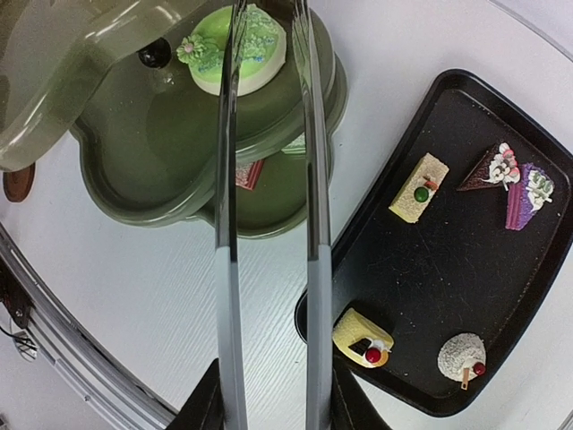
Say the black tray at (446, 275) is blown rightward. Does it drift toward the middle or the edge of the image?
A: the edge
B: the middle
Answer: A: the edge
For 'the gripper does not have the green-frosted cake on its ___ side' to be accurate in the camera view, which word goes in the blank, right or left?
A: right
B: left
Answer: A: right
